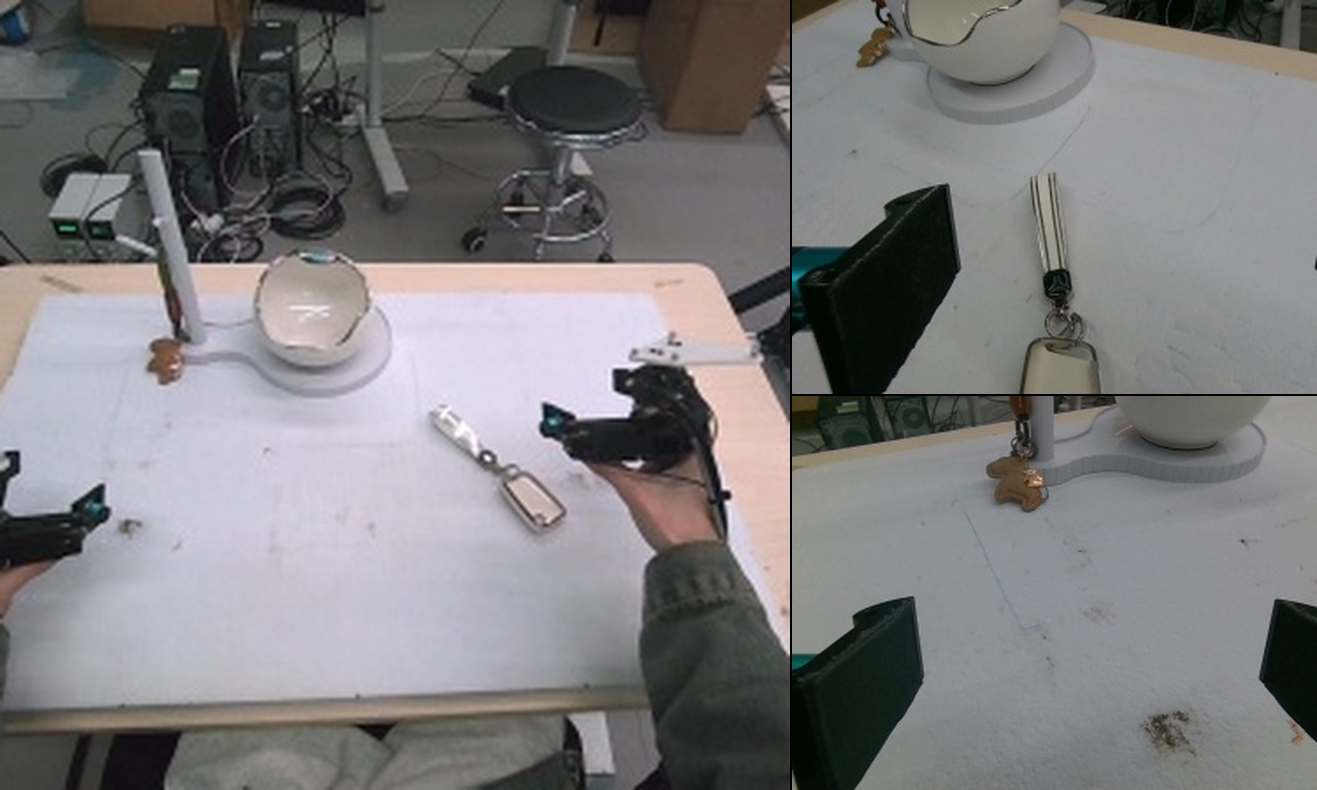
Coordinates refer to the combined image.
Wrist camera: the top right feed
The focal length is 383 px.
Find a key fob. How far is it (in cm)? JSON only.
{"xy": [1061, 372], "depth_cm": 18.3}
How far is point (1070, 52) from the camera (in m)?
0.377
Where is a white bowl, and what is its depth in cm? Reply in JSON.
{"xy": [980, 20], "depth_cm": 28.1}
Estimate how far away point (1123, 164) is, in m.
0.289
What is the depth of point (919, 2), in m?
0.335
